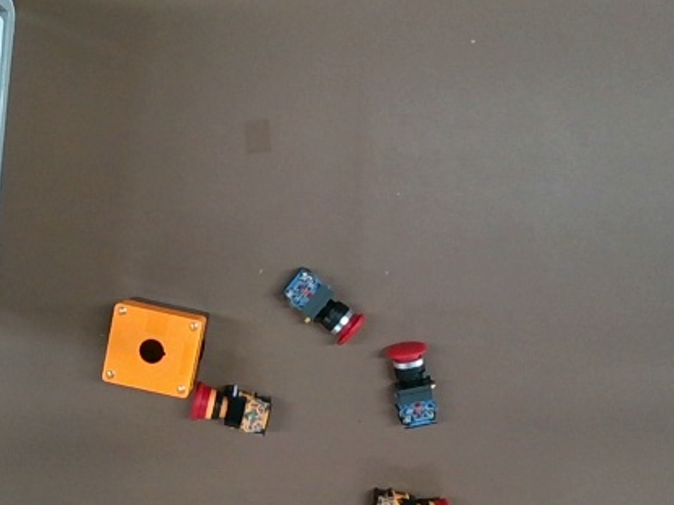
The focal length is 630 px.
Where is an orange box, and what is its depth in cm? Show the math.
Pixel: (156, 341)
Edge pixels: (109, 339), (198, 357)
Span in pixels = √((198 − 109)² + (357 − 339)²) = 91 px
Real span ≈ 8.0 cm
Depth = focal length × real span ÷ span in pixels = 630 × 8.0 ÷ 91 = 55.4 cm
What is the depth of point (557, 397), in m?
0.622
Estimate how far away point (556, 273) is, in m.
0.604
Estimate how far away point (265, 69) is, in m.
0.574
